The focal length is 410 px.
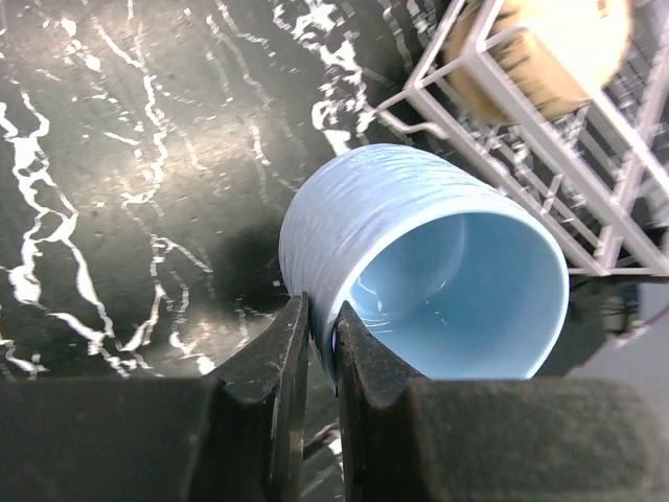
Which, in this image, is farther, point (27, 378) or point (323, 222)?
point (27, 378)

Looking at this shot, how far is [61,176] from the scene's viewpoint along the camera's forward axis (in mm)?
226

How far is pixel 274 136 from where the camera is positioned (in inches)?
11.24

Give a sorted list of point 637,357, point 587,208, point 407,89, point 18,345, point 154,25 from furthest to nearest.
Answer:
point 637,357, point 587,208, point 407,89, point 154,25, point 18,345

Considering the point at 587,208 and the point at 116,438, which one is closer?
the point at 116,438

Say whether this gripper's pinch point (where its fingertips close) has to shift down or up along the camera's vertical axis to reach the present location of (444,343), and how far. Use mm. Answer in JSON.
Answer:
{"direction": "down", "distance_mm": 24}

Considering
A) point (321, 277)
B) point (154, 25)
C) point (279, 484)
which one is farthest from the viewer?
point (154, 25)

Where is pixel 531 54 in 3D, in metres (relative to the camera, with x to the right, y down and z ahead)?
(0.123, -0.119, 0.243)

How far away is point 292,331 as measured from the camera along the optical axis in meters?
0.107

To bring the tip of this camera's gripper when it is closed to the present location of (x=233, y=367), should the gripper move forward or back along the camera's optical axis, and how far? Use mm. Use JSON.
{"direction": "back", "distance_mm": 67}

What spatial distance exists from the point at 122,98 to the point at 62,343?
0.145 meters

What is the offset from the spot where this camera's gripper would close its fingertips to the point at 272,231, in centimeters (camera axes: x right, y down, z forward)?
(-3.6, -3.4, 13.5)

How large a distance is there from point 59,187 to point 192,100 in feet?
0.310

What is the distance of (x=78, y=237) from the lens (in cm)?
23.0

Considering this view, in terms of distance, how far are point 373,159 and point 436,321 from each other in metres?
0.088

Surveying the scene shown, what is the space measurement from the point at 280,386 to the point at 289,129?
247 mm

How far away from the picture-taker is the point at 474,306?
189mm

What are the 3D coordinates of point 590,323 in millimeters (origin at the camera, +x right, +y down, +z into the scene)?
(294, 78, 454)

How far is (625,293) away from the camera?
0.488 m

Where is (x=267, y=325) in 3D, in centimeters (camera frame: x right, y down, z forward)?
(-4.1, 4.9, 28.1)

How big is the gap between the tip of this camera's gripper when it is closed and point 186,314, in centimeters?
13.9

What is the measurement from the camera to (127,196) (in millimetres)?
242

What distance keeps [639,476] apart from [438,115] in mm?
285

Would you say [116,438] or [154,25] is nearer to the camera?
[116,438]

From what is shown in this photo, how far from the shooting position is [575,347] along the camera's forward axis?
1.443 feet

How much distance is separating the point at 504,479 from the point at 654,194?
0.655 m

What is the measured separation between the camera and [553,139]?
0.843ft
